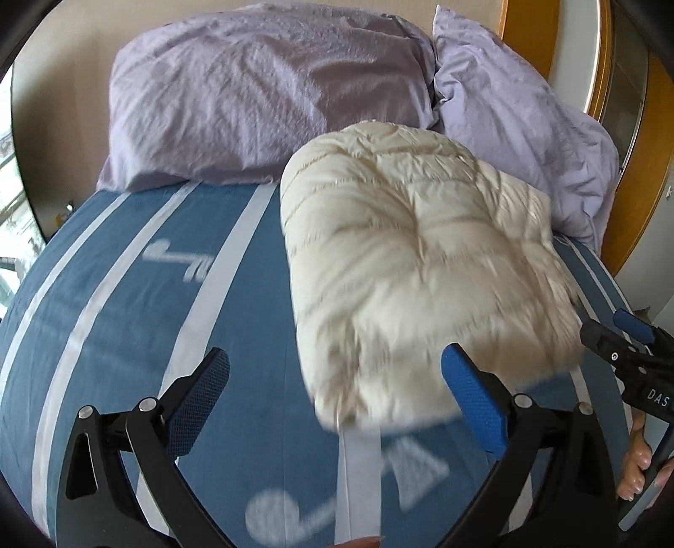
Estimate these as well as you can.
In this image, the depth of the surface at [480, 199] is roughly 8.0 in.
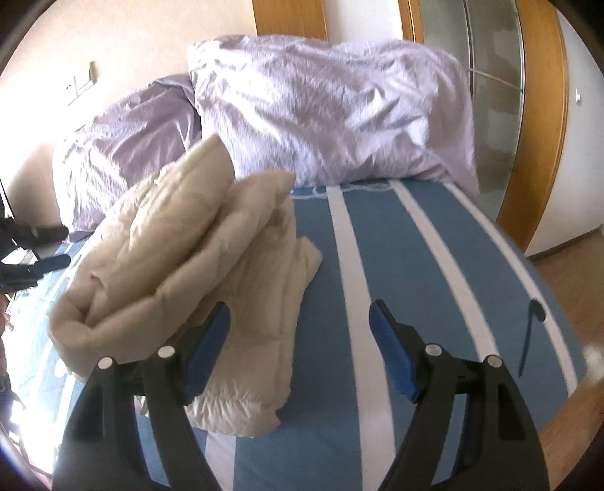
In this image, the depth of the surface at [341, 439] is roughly 5.5 in.
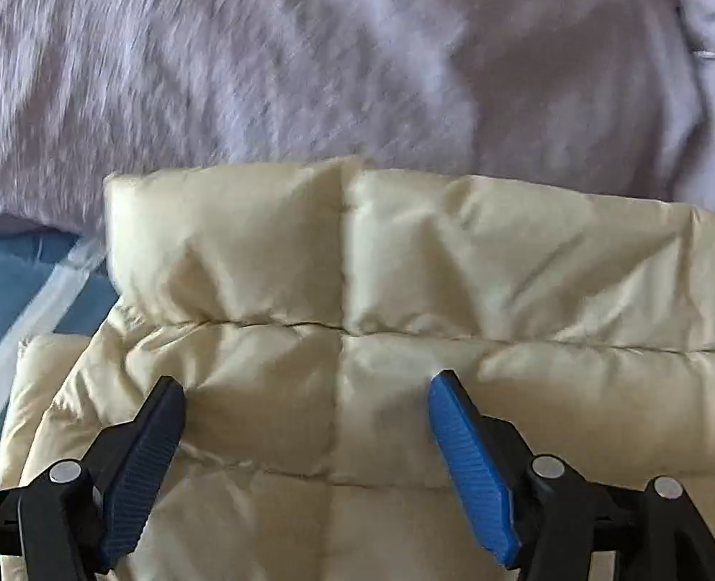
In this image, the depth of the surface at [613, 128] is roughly 8.3 in.
